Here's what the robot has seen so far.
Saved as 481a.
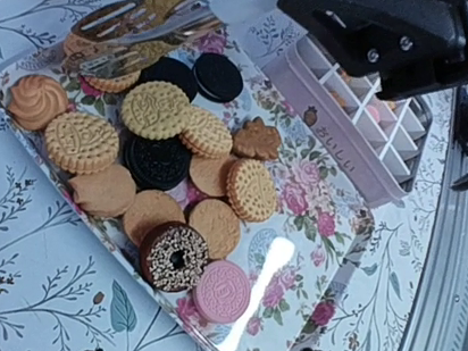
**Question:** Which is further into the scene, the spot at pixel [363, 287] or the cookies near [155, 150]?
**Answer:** the spot at pixel [363, 287]

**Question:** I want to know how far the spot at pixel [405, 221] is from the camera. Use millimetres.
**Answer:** approximately 427 mm

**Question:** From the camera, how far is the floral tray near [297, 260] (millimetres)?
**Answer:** approximately 309 mm

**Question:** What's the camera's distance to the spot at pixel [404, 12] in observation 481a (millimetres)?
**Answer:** approximately 149 mm

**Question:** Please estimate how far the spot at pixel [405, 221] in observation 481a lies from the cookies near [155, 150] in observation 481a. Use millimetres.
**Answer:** approximately 317 mm

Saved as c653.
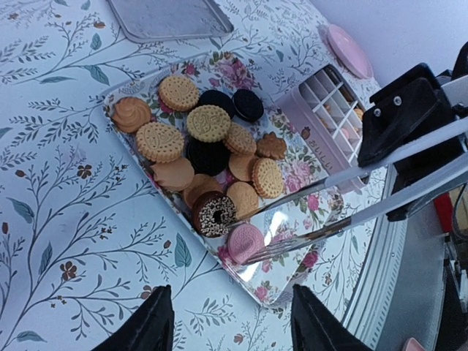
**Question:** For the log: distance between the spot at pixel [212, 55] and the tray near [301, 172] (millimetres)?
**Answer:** approximately 204 mm

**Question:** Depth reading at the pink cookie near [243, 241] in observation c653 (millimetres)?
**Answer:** approximately 253 mm

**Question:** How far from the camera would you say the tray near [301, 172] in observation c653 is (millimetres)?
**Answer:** approximately 343 mm

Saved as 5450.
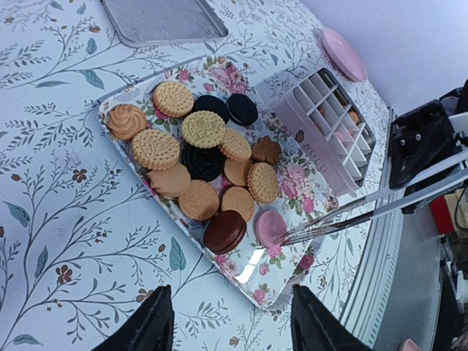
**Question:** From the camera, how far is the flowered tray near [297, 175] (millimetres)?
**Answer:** approximately 343 mm

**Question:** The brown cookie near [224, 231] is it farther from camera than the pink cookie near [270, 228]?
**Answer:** no

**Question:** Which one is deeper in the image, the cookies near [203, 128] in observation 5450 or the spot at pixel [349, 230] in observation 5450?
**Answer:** the spot at pixel [349, 230] in observation 5450

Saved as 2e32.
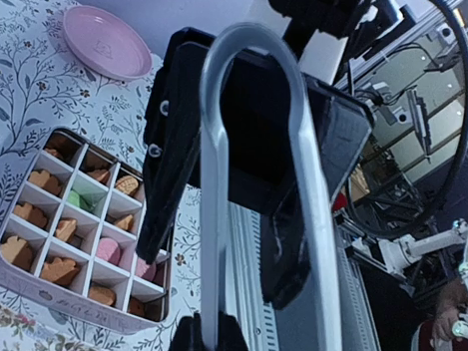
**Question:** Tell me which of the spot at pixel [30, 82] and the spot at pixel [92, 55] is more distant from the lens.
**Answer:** the spot at pixel [92, 55]

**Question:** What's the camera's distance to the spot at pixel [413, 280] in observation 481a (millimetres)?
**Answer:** approximately 399 mm

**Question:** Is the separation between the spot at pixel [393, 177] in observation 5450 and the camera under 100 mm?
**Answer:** no

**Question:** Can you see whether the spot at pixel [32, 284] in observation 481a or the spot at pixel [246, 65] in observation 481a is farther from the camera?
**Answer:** the spot at pixel [246, 65] in observation 481a

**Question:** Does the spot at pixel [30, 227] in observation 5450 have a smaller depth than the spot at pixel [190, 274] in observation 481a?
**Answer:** yes

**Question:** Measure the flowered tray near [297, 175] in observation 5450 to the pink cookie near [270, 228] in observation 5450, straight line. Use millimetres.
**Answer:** approximately 96 mm

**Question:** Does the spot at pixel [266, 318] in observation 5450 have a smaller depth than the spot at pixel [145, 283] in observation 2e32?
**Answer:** yes

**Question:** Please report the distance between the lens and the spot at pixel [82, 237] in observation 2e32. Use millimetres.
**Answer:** approximately 339 mm

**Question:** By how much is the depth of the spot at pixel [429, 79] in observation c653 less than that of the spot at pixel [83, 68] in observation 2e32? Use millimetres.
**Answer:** 370 mm

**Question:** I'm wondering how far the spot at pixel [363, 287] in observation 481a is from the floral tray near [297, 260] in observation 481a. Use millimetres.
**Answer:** approximately 90 mm

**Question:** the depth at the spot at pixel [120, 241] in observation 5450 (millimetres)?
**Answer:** approximately 202 mm

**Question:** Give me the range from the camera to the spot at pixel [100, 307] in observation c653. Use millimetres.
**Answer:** approximately 170 mm

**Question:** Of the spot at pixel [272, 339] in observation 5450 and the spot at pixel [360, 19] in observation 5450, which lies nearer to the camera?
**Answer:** the spot at pixel [272, 339] in observation 5450

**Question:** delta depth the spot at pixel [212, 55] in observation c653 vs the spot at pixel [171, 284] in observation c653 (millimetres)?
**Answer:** approximately 104 mm

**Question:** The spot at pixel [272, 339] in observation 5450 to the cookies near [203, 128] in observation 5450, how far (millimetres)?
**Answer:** approximately 252 mm

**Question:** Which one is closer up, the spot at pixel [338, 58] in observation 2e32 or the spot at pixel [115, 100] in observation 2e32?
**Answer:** the spot at pixel [338, 58] in observation 2e32

